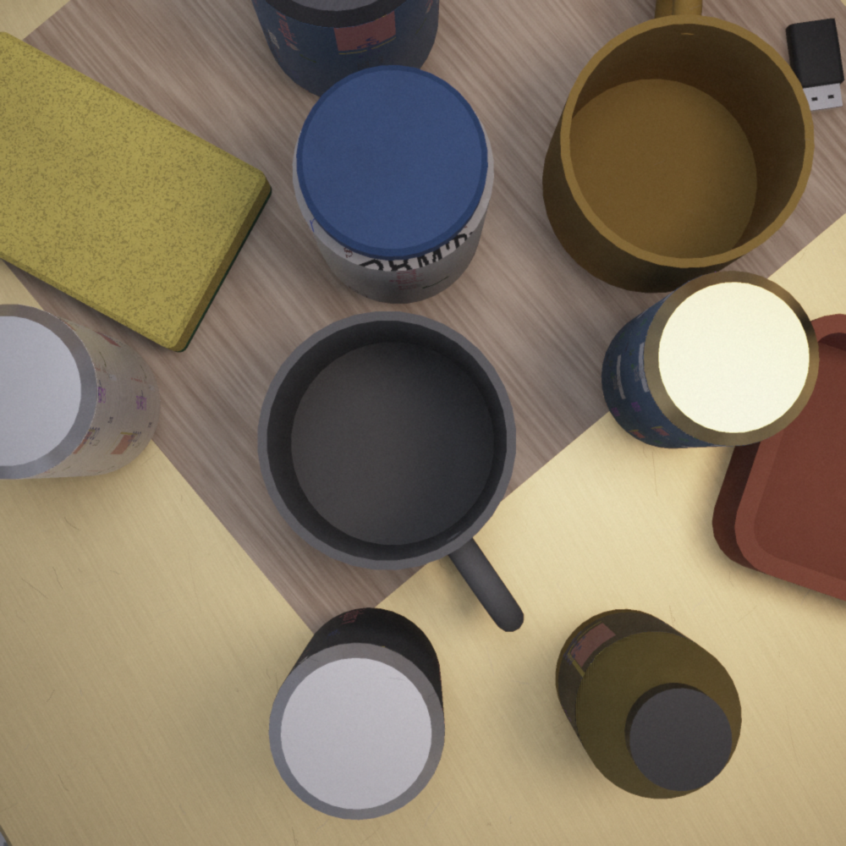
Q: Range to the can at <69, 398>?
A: Seen from the camera, the can at <69, 398> lies at a depth of 52.0 cm.
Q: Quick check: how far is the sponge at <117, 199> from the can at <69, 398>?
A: From the sponge at <117, 199> to the can at <69, 398> it is 12.8 cm.
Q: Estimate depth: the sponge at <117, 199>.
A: The sponge at <117, 199> lies at roughly 62.5 cm from the camera.
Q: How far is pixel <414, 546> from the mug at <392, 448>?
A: The distance of pixel <414, 546> from the mug at <392, 448> is about 5.0 cm.
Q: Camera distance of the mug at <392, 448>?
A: The camera is separated from the mug at <392, 448> by 64.9 cm.
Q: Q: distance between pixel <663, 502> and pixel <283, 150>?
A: From pixel <663, 502> to pixel <283, 150> it is 19.6 cm.
